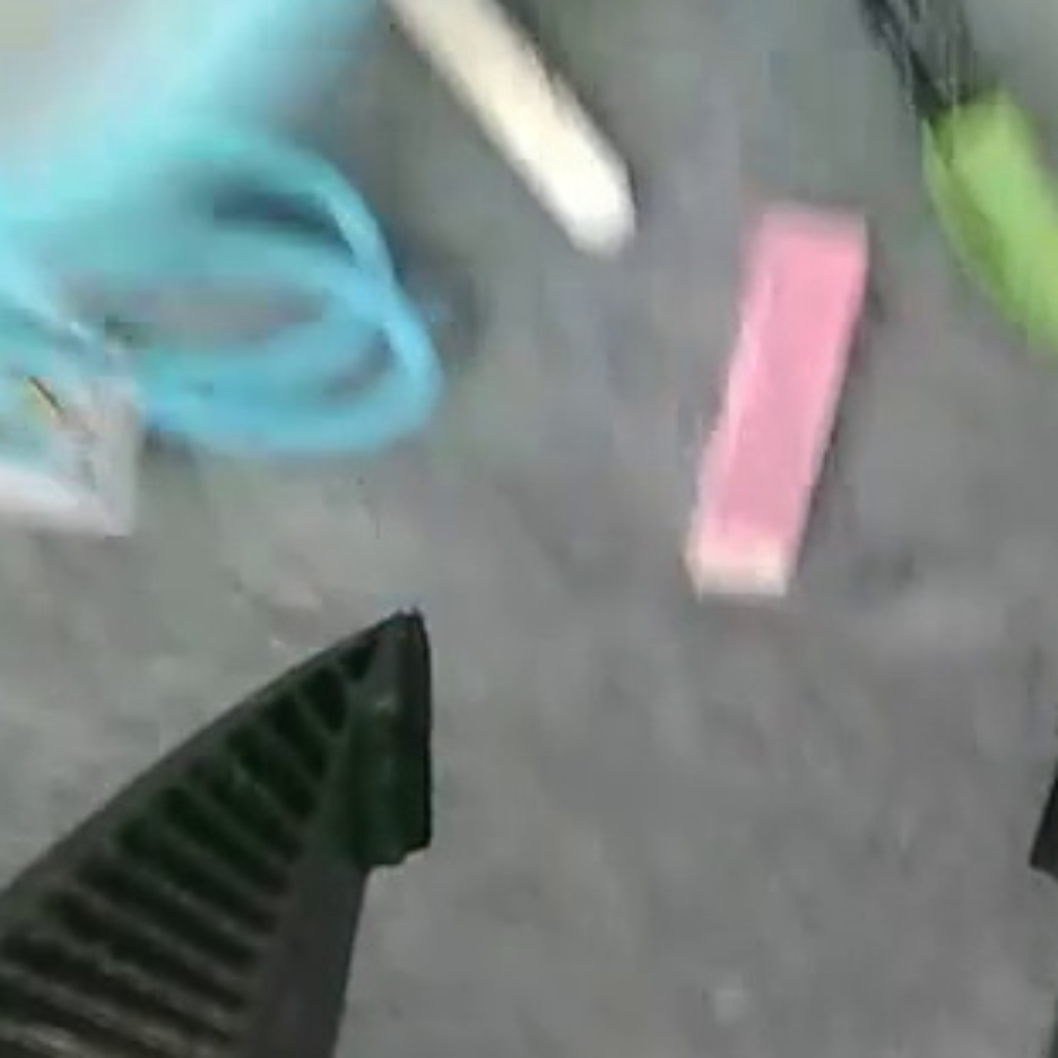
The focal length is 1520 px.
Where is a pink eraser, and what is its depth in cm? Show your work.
Pixel: (778, 398)
Edges: (735, 595), (821, 211)
Size in pixels = sqrt((821 - 735)^2 + (595 - 211)^2) = 394 px
True size ≈ 6.5 cm
Distance from the camera = focal length * true size / size in pixels = 1520 * 6.5 / 394 = 25.1 cm
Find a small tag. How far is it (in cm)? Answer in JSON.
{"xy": [15, 449], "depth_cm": 24.3}
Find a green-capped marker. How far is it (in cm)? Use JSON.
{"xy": [913, 38], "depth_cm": 23.5}
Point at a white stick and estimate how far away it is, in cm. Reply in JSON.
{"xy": [490, 76], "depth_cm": 22.6}
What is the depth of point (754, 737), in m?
0.26
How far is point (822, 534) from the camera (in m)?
0.25
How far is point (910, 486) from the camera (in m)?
0.25
